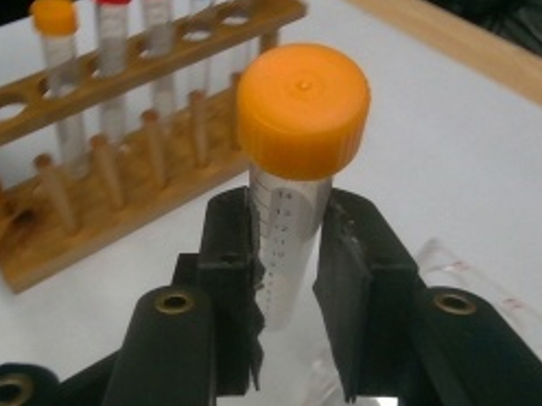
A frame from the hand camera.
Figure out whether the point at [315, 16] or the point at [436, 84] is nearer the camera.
the point at [436, 84]
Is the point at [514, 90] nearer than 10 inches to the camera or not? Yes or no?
no
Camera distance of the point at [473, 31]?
19.4 inches
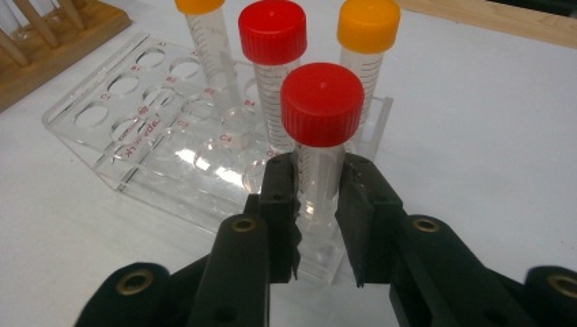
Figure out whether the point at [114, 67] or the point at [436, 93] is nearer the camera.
the point at [114, 67]
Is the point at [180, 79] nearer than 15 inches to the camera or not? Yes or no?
yes
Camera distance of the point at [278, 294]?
6.4 inches
